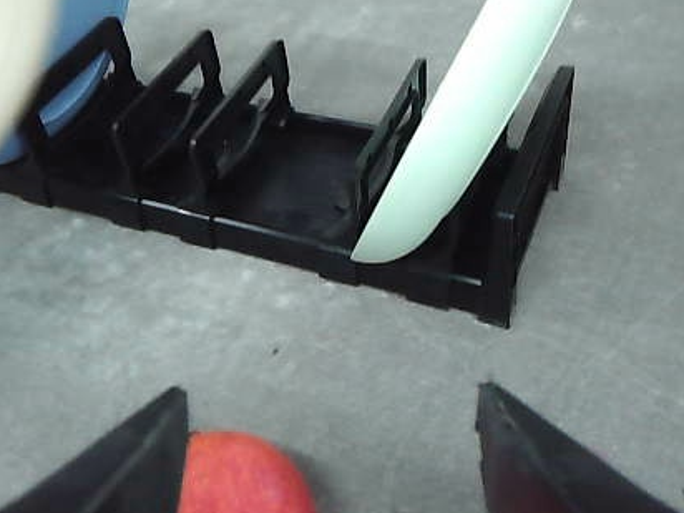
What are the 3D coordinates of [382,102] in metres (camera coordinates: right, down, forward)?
(0.028, -0.107, 0.514)

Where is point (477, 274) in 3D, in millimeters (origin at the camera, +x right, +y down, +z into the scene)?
(67, 9, 375)

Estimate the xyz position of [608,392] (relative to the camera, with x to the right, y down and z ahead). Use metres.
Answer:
(0.122, 0.062, 0.349)

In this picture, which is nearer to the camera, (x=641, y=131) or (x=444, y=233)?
(x=444, y=233)

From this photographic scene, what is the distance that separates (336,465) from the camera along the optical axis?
34.1cm

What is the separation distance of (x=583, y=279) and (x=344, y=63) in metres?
0.254

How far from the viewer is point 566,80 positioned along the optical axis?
38.4 centimetres

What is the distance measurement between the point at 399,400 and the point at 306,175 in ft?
0.545

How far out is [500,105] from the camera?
27.5 centimetres

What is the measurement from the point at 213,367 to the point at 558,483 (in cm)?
30.6

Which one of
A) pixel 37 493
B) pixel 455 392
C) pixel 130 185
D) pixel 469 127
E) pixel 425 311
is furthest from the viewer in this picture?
pixel 130 185

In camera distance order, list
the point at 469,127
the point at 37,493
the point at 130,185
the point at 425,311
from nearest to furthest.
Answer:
the point at 37,493
the point at 469,127
the point at 425,311
the point at 130,185

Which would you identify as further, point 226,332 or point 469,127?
point 226,332

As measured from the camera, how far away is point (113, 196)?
448mm

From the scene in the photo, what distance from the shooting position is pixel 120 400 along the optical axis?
1.232 feet

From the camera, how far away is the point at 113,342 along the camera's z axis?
40.1cm

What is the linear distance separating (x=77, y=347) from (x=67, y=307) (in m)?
0.031

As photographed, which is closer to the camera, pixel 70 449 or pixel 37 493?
pixel 37 493

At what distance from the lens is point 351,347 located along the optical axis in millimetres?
382

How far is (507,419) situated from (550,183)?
347mm

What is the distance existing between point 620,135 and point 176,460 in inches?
16.22

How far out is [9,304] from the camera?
42.7cm

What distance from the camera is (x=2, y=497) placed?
34.8 centimetres
